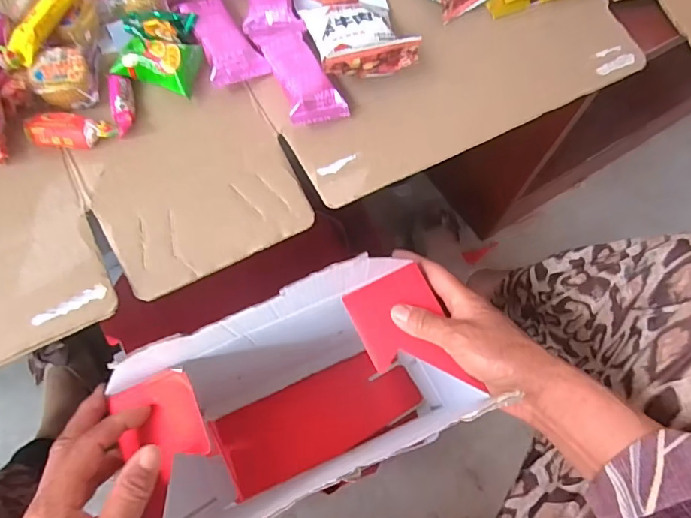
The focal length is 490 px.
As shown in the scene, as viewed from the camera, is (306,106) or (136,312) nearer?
(306,106)

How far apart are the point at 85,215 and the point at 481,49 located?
1.105ft

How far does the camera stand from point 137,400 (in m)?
0.36

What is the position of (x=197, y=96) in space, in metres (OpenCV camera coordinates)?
(-0.112, -0.123, 0.366)

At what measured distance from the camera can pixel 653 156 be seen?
986 mm

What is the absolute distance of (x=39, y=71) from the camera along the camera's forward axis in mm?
341

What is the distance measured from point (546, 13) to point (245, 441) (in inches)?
22.21

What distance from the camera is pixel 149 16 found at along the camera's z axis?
0.36 metres

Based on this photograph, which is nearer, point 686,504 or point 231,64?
point 686,504

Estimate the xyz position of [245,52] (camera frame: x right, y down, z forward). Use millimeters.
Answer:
(-76, -156, 368)

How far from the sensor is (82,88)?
1.114 ft

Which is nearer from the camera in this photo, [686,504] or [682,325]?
[686,504]

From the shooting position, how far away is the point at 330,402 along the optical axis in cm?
62.8

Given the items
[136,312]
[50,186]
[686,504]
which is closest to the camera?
[686,504]

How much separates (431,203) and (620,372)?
0.51m

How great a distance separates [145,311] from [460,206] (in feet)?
1.84

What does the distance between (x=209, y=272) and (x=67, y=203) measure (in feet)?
0.34

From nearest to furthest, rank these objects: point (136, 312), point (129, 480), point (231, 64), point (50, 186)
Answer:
point (129, 480)
point (50, 186)
point (231, 64)
point (136, 312)

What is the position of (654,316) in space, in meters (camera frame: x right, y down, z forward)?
(0.238, 0.044, 0.374)

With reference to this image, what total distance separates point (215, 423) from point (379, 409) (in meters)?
0.21

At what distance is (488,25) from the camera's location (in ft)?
1.38

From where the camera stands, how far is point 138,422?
0.34 metres

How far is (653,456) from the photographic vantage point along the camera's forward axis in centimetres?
27.7
